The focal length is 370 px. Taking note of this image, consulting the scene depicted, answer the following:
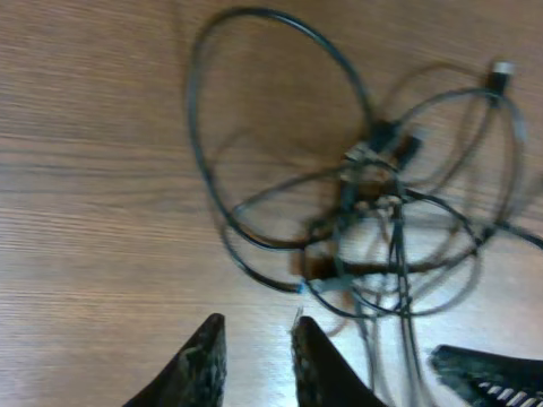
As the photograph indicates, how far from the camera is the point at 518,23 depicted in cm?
23.1

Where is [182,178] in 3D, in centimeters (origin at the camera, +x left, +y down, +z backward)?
(5.0, -1.4, -20.9)

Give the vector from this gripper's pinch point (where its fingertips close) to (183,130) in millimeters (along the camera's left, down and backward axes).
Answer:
(46, -74, -105)

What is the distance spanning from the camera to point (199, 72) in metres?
0.193

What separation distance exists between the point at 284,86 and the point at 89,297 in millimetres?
169

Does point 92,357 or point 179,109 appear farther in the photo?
point 92,357

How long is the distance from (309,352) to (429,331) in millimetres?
262

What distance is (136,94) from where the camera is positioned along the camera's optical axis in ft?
0.618

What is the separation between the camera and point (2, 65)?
0.557 ft

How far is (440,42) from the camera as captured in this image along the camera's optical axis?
0.727ft

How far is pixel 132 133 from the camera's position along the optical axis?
0.194 meters

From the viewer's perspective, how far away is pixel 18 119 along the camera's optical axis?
0.179 metres

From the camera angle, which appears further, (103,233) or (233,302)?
(233,302)

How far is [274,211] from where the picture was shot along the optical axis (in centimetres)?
23.0

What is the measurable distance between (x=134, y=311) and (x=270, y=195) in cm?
11.2

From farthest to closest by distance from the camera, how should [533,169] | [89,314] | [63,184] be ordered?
[533,169]
[89,314]
[63,184]

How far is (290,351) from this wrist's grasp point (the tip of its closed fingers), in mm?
192

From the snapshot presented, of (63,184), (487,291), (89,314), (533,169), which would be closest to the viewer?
(63,184)

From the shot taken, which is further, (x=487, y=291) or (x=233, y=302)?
(x=487, y=291)

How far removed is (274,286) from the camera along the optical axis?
24.8 centimetres

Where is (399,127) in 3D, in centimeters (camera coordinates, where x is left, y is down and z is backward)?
(-8.1, -4.8, -23.3)

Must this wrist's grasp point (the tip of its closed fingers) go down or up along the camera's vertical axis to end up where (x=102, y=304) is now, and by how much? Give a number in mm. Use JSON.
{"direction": "down", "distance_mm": 28}

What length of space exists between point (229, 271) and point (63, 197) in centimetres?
10.5

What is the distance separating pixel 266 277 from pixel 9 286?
150 millimetres

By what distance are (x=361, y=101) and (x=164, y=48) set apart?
4.52 inches

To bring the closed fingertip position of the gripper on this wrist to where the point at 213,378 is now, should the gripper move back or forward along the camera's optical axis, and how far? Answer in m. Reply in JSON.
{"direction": "back", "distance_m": 0.017}

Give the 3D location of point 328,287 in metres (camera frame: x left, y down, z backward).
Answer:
(-0.040, 0.060, -0.261)
